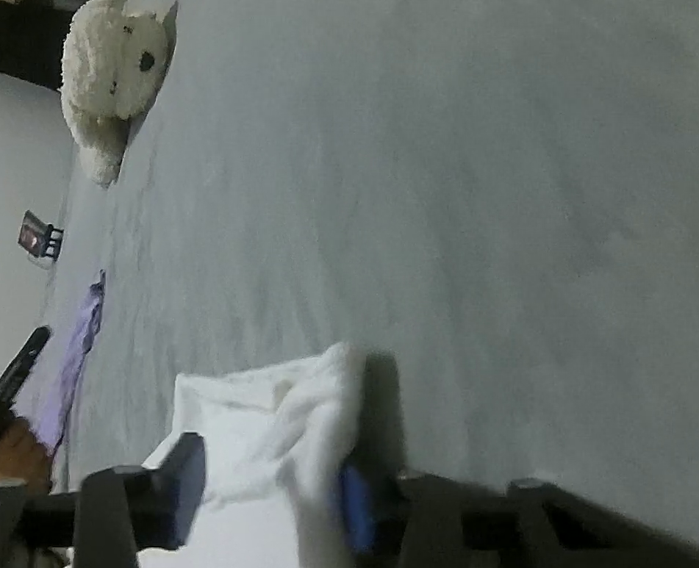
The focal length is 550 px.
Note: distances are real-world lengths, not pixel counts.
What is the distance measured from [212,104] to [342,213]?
0.675 feet

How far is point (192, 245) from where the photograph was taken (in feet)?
1.073

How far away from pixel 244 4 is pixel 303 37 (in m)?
0.128

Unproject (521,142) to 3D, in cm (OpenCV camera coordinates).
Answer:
(4.4, -3.5, 13.0)

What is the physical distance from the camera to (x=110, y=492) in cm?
7.9

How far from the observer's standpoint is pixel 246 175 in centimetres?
27.3

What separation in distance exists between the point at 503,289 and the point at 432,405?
0.035 metres

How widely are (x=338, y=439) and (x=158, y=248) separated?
0.993 feet

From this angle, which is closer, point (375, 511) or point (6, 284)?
point (375, 511)

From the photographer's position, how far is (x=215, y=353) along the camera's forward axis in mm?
265

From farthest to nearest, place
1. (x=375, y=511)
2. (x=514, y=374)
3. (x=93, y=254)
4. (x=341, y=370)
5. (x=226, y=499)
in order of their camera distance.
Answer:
(x=93, y=254)
(x=226, y=499)
(x=341, y=370)
(x=514, y=374)
(x=375, y=511)

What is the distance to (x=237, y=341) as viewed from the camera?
0.802 feet

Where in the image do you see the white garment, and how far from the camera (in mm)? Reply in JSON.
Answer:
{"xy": [292, 408], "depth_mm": 149}

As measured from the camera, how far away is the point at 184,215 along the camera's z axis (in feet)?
1.149

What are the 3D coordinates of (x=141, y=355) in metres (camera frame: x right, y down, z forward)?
(-0.150, 0.051, 0.374)

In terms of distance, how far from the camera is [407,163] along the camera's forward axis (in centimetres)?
16.7

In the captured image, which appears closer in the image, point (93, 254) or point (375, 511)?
point (375, 511)

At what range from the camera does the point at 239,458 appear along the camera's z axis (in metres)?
0.175
